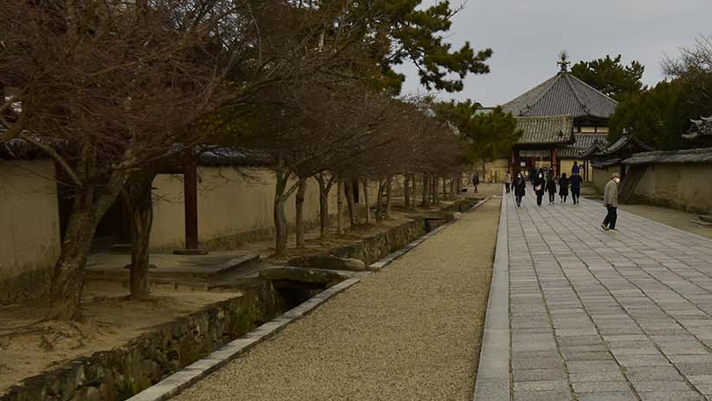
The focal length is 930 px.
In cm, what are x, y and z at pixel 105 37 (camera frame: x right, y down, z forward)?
(-198, -131, 808)

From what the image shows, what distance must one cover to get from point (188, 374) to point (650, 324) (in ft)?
13.7

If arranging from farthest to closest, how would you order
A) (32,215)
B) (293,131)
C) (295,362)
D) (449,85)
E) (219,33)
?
1. (449,85)
2. (293,131)
3. (32,215)
4. (219,33)
5. (295,362)

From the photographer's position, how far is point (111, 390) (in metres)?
8.11

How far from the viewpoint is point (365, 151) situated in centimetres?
1961

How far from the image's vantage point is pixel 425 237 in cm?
2307

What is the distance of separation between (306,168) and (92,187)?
8476 millimetres

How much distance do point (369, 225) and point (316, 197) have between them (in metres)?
2.24

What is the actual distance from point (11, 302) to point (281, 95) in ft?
12.8

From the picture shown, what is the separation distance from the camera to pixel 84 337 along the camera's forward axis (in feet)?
28.1

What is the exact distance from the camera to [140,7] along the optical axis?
28.0 feet

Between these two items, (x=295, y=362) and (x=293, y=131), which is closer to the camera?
(x=295, y=362)

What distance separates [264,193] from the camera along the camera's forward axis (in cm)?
2131

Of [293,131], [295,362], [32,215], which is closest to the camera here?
[295,362]

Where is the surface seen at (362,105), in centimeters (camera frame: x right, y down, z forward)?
(18, -186, 1879)

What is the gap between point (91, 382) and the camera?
25.7ft

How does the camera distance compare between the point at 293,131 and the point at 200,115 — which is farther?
the point at 293,131

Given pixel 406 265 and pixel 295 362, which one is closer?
pixel 295 362

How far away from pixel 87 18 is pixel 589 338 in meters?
4.94

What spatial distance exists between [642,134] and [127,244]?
108 ft

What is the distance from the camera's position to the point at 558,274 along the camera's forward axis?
43.0 feet

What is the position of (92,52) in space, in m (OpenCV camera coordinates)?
(-1.93, -1.10, 7.46)

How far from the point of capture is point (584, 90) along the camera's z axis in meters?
67.3
